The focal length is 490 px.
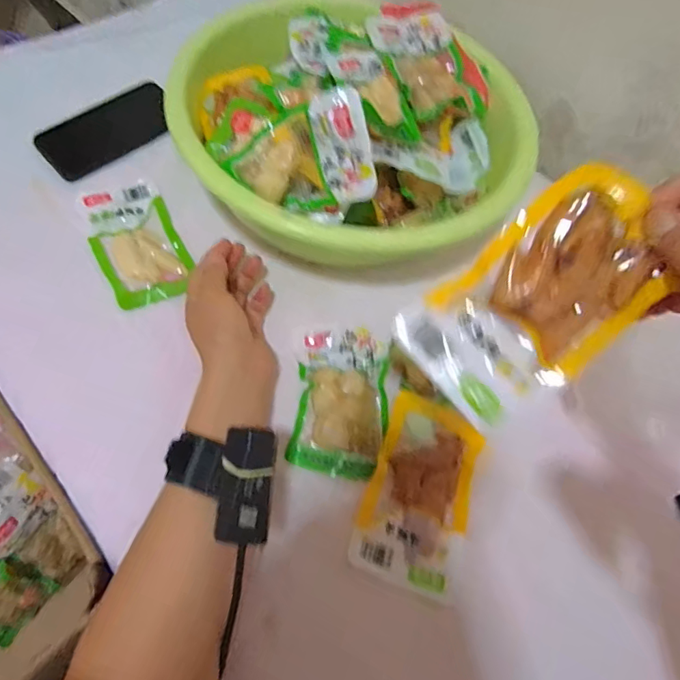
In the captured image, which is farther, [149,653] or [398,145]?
[398,145]

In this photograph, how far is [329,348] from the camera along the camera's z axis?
43.3 cm

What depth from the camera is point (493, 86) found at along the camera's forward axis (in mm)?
510

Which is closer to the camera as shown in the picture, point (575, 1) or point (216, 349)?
point (216, 349)

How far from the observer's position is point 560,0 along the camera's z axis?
1.728 ft

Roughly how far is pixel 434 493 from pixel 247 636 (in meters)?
0.170

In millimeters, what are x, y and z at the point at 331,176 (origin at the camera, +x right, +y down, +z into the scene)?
(-9, -133, 394)

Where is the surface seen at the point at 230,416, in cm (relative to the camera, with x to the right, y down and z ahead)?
(-8.2, 5.5, 35.4)

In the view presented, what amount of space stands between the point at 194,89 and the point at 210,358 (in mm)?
274

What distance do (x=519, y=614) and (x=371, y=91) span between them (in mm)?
430

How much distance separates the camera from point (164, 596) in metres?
0.297

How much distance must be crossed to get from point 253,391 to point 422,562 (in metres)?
0.177

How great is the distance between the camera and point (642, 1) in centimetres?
48.9

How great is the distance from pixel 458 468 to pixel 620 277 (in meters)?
0.203

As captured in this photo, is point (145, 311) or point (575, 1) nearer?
point (145, 311)

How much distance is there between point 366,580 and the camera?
367mm

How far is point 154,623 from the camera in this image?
0.290 meters

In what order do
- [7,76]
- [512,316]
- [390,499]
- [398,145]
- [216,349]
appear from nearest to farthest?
[512,316] < [216,349] < [390,499] < [398,145] < [7,76]

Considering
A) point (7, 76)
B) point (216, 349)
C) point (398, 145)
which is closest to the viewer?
point (216, 349)

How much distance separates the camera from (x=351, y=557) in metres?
0.369

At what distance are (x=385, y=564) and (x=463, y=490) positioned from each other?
86mm

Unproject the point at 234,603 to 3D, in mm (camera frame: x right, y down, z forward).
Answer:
(-66, 159, 300)

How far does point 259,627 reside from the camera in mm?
340
